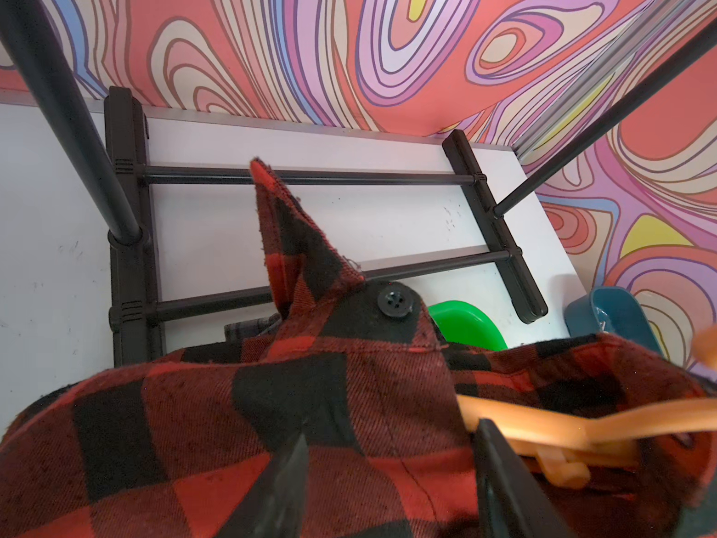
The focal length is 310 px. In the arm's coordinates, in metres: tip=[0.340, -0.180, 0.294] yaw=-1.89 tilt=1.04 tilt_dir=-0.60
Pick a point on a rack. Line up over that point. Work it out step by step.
Rack: at (123, 209)
Spot straight below the gripper: (260, 453)
Error right in the picture ≈ -0.156 m
Error up in the picture ≈ 0.174 m
Picture right, in the arm's axes = (cos(yaw), sin(yaw)) = (cos(-1.89), sin(-1.89)) = (-0.314, -0.949)
Picture up, in the arm's axes = (-sin(yaw), cos(yaw)) = (0.949, -0.314)
Move = error right × picture right + error up × picture up = -0.156 × (-0.314, -0.949) + 0.174 × (0.949, -0.314) = (0.214, 0.093) m
New position = tip + move = (0.340, -0.180) + (0.214, 0.093) = (0.554, -0.087) m
Length of the move = √(0.214² + 0.093²) = 0.233 m
Lined up to begin with (within 0.02 m)? 0.233 ≥ 0.02, so no
